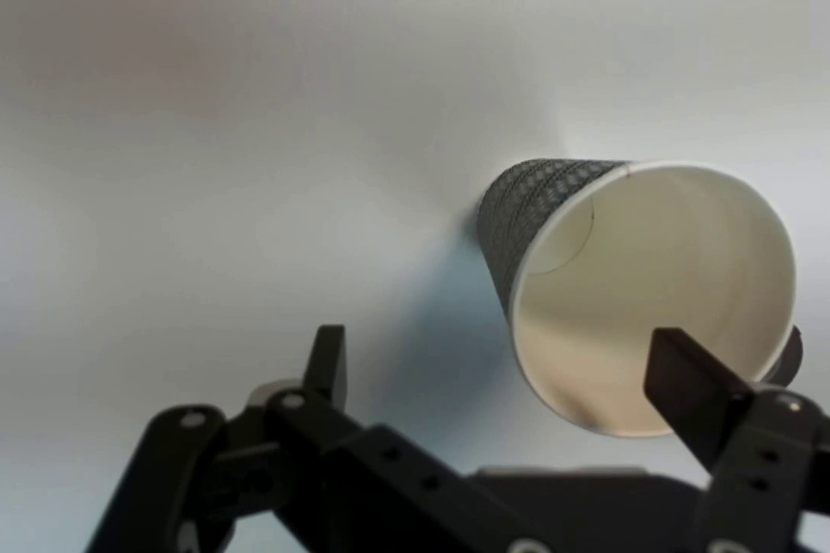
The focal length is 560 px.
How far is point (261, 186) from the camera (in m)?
0.274
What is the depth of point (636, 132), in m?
0.275
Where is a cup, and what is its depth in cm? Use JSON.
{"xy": [700, 277], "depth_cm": 19.4}
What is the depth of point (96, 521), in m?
0.332
